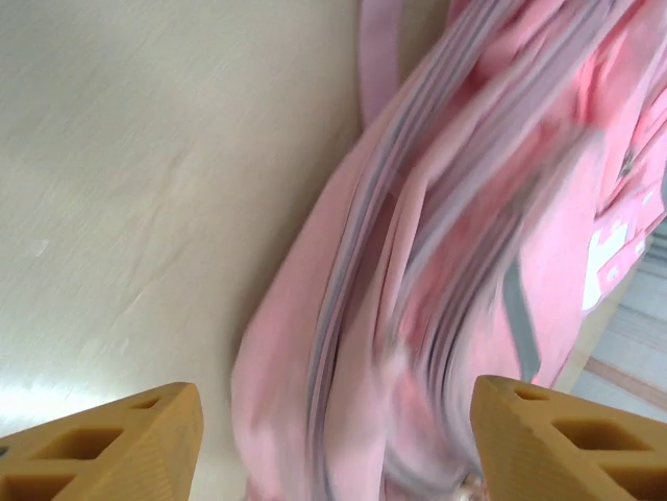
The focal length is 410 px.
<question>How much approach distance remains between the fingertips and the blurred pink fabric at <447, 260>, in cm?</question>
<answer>Roughly 8cm</answer>
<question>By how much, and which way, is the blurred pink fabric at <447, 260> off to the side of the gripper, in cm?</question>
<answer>Right: 4cm</answer>
